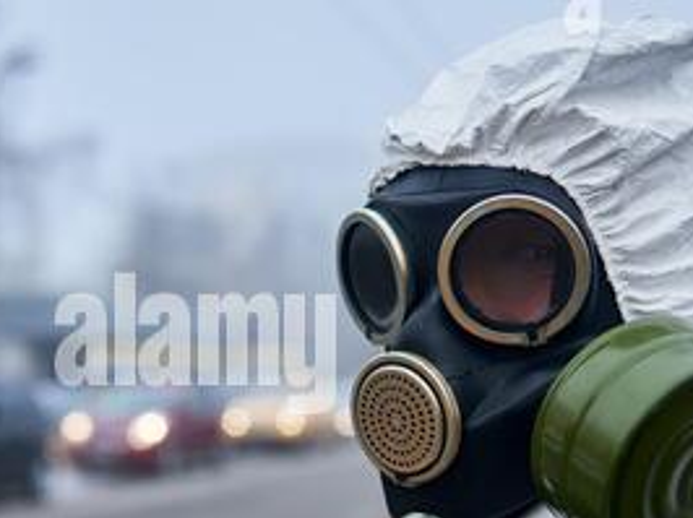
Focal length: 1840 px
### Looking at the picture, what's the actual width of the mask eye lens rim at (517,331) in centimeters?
Approximately 8.0 cm

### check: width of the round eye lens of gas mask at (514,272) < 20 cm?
Yes

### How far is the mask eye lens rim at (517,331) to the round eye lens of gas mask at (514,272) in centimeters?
Approximately 3.3 cm

